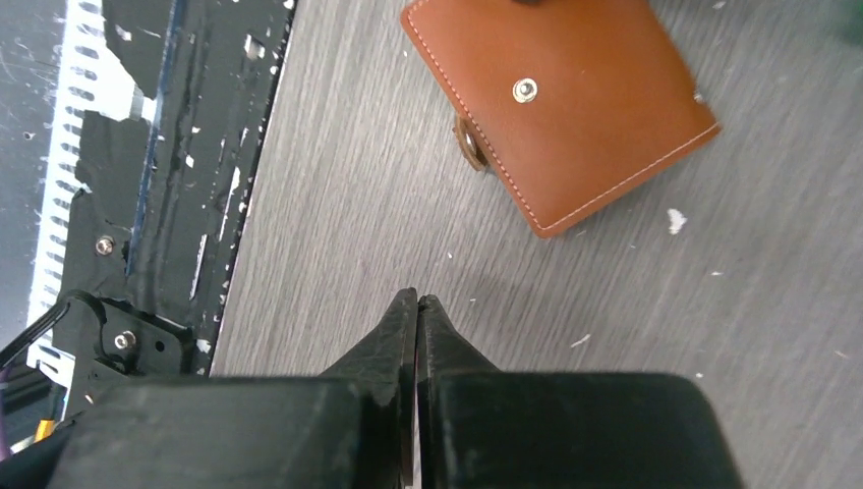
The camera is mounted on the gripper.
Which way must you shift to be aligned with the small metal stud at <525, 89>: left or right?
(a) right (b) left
a
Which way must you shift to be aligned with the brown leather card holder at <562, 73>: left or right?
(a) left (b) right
b
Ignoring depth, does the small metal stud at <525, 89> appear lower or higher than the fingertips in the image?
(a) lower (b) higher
b
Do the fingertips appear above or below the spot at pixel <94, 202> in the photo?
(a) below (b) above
a
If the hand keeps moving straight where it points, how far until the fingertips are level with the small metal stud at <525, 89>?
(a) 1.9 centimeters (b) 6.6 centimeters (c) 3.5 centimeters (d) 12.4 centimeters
b
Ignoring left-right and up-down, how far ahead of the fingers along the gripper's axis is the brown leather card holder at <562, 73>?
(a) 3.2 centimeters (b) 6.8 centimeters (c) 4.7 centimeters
b
